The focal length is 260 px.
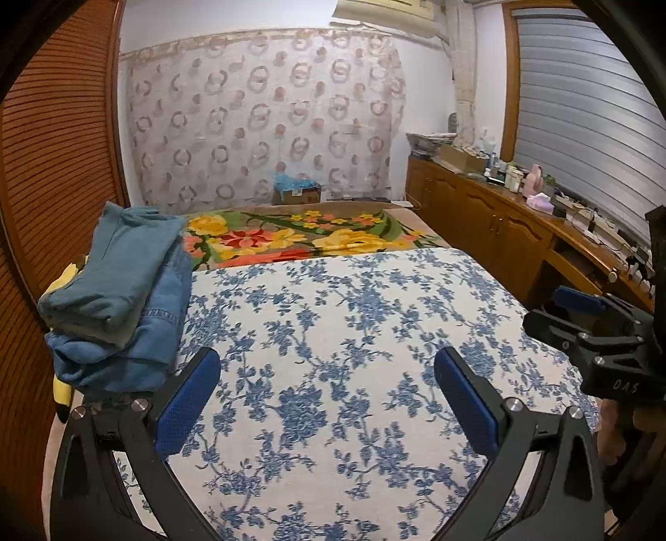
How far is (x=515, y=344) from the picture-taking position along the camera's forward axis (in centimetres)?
27.9

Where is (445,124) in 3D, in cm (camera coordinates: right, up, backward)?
(107.6, 140.4, -182.3)

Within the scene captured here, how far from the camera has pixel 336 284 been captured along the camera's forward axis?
0.382 m

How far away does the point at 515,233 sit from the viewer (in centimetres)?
112.2

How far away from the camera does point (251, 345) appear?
282mm

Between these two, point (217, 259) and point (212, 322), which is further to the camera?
point (217, 259)

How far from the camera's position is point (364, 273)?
0.407 m

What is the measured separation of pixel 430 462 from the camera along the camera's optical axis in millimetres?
172

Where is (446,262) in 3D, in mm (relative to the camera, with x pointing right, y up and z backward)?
(224, 33, -442)

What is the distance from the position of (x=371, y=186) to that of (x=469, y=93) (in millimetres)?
1204

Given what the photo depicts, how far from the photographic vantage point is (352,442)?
0.194m

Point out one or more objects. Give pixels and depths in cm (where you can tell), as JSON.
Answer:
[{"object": "cardboard box", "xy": [297, 193], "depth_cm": 175.2}, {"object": "yellow plush toy", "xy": [62, 395]}, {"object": "ring-patterned curtain", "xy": [266, 116]}]

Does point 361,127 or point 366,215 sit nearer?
point 366,215

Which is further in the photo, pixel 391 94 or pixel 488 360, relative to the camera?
pixel 391 94

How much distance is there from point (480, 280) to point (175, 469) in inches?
19.87

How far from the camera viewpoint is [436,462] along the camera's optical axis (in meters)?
0.171

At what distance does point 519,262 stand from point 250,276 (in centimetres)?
138.5

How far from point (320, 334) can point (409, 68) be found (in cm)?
228.1
